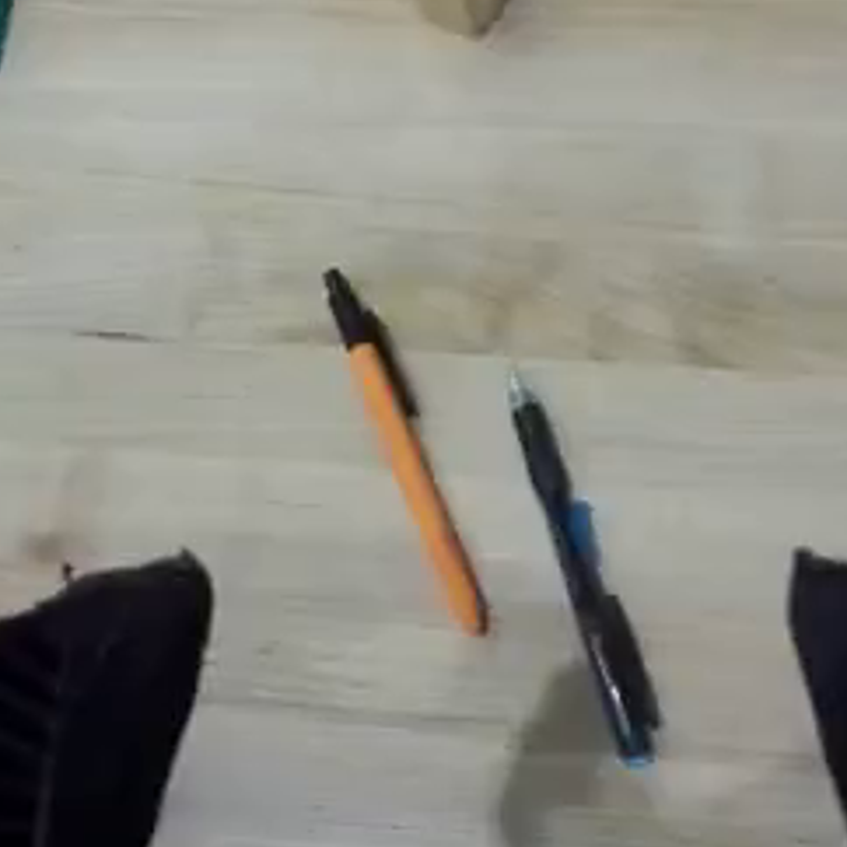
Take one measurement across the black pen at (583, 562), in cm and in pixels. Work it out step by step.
True size ≈ 13.3 cm
Endpoints: (530, 392), (646, 759)
Apparent size = √((646 − 530)² + (759 − 392)²) = 385 px
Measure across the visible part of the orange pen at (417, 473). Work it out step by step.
True size ≈ 14.7 cm
Endpoints: (334, 269), (483, 632)
Apparent size = √((483 − 334)² + (632 − 269)²) = 392 px
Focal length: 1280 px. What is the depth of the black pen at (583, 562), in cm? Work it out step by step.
Depth = focal length × true size ÷ apparent size = 1280 × 13.3 ÷ 385 = 44.2 cm
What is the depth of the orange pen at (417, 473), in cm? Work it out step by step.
Depth = focal length × true size ÷ apparent size = 1280 × 14.7 ÷ 392 = 48.0 cm
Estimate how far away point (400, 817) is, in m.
0.43
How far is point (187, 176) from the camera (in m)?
0.50
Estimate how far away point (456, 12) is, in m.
0.48
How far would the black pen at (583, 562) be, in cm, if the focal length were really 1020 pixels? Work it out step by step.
Depth = focal length × true size ÷ apparent size = 1020 × 13.3 ÷ 385 = 35.2 cm
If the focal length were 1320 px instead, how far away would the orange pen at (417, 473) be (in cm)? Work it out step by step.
Depth = focal length × true size ÷ apparent size = 1320 × 14.7 ÷ 392 = 49.5 cm
